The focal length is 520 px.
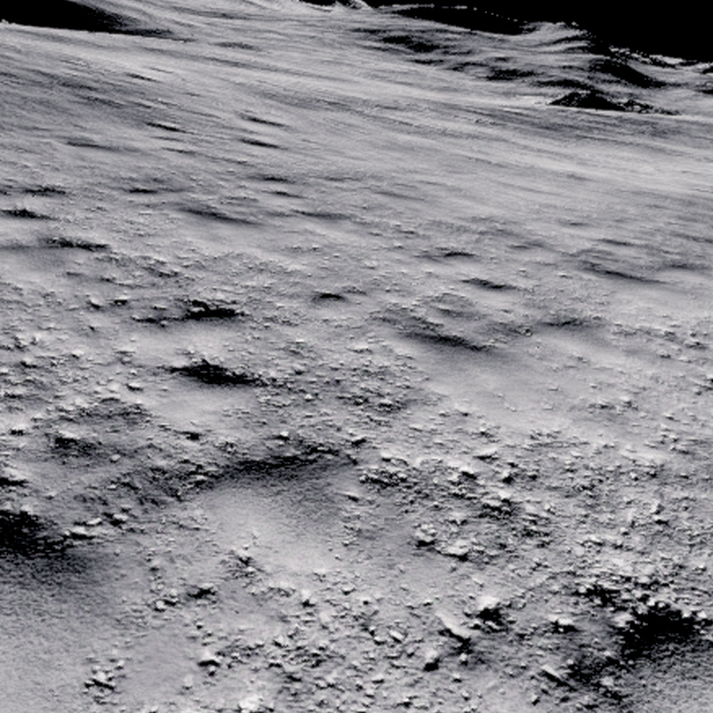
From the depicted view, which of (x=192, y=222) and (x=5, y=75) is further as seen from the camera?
(x=5, y=75)

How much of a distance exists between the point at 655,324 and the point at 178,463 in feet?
19.0

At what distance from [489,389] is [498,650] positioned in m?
2.47

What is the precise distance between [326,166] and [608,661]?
429 inches

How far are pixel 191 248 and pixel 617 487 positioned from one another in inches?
201

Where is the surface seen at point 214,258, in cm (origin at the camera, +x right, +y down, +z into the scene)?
(-169, -113, 614)

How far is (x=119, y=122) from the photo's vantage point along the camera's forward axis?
1185 centimetres

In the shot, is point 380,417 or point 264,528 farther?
point 380,417

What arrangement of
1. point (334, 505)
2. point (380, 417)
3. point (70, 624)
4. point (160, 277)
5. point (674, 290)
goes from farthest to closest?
1. point (674, 290)
2. point (160, 277)
3. point (380, 417)
4. point (334, 505)
5. point (70, 624)

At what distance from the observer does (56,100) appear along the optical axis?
12394mm

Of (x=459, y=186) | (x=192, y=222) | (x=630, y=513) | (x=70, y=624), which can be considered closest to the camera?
(x=70, y=624)

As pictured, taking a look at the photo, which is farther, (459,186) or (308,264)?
(459,186)

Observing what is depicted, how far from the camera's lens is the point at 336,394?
417cm

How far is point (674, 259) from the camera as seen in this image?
936 cm

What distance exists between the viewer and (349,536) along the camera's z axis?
9.58 ft

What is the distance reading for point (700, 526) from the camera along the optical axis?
3.47 meters

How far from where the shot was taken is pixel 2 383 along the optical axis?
3502 millimetres

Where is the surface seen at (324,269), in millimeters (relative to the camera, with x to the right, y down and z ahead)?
(-409, -1026, 6420)

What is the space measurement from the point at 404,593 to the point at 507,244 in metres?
6.94

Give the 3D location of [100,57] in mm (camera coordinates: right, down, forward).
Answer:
(-9633, -11042, 19867)

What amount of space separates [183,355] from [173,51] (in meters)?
66.4

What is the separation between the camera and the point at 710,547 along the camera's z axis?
331 cm

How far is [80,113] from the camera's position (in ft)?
38.9
